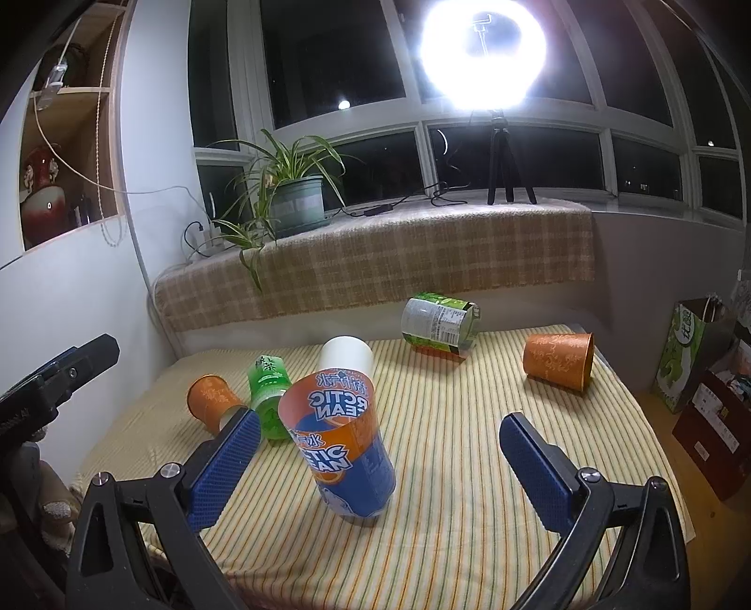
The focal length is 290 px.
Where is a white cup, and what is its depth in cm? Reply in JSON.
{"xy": [342, 352], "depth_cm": 34.4}
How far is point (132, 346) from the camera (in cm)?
48.6
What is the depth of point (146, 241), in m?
0.523
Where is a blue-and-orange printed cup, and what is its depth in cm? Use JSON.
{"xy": [327, 411], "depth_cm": 18.9}
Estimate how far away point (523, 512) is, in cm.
18.4
